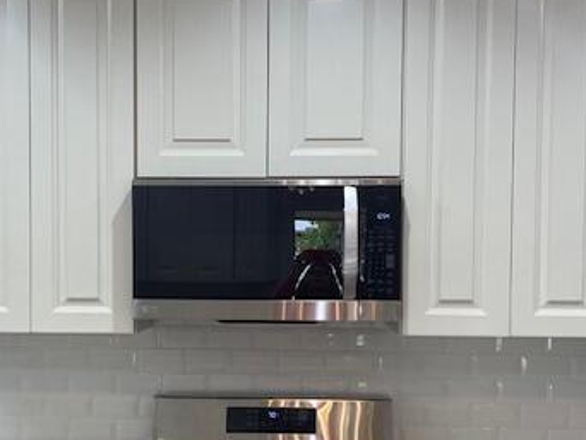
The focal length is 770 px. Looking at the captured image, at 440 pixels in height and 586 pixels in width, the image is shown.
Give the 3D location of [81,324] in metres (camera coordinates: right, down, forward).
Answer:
(-0.60, 0.29, 2.13)

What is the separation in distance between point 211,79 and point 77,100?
38cm

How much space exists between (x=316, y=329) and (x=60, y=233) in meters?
0.83

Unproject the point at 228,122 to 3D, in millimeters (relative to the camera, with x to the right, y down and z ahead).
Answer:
(-178, -266, 2146)

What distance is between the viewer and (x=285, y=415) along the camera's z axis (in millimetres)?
2308

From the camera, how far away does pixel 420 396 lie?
2393mm

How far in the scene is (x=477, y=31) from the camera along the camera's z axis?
7.06 ft

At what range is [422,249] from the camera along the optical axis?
212 centimetres

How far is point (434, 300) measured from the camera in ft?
6.94

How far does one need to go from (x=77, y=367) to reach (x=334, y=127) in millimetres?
1115

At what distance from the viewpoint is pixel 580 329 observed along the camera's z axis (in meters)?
2.10

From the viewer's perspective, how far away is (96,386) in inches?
95.0

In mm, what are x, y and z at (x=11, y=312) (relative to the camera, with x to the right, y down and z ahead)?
(-796, 261, 2131)

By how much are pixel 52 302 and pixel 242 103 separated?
0.77 meters

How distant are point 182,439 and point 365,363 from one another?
0.62 metres

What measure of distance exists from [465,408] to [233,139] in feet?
3.60

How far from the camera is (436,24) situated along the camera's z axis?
216cm

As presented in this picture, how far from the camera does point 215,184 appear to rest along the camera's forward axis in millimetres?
2091
